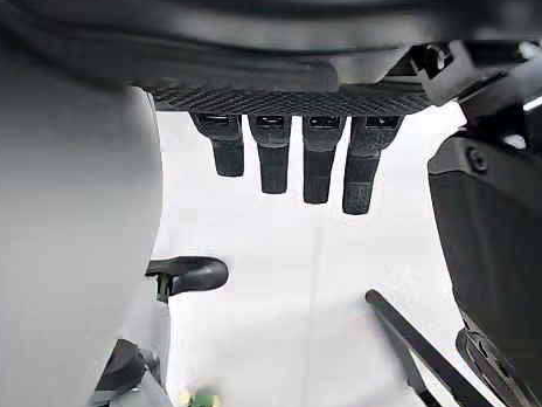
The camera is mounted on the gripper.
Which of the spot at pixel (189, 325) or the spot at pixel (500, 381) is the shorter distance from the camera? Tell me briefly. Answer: The spot at pixel (500, 381).
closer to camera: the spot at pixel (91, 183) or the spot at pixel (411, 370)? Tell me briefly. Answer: The spot at pixel (91, 183) is closer to the camera.
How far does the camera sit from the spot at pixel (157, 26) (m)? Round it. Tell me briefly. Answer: The camera is 0.05 m from the spot at pixel (157, 26).
